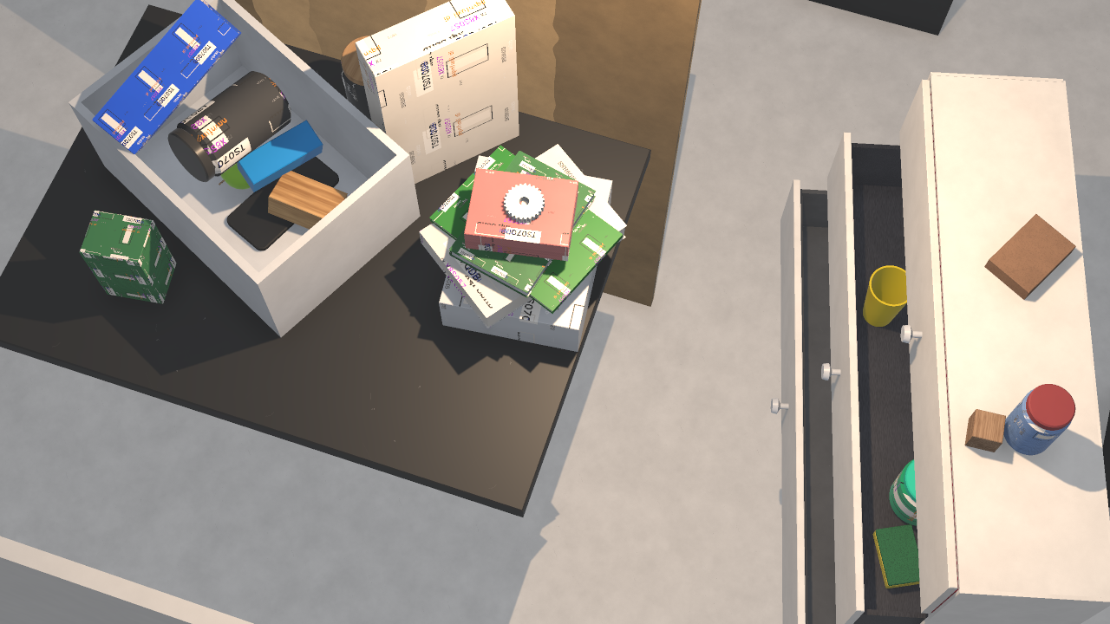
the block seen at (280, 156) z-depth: 1.9 m
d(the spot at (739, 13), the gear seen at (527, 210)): 1.6 m
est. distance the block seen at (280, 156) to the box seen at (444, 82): 0.3 m
